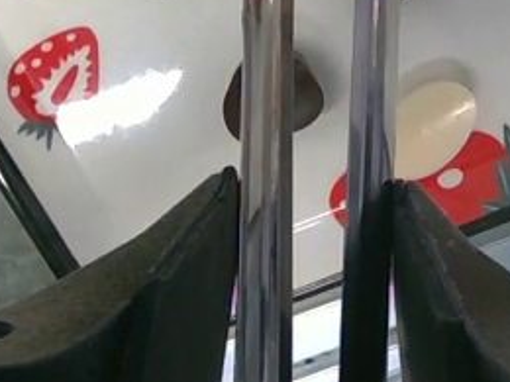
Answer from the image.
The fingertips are 12.6 cm off the counter.
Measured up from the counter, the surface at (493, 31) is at 0.0 cm.
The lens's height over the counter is 26.0 cm.
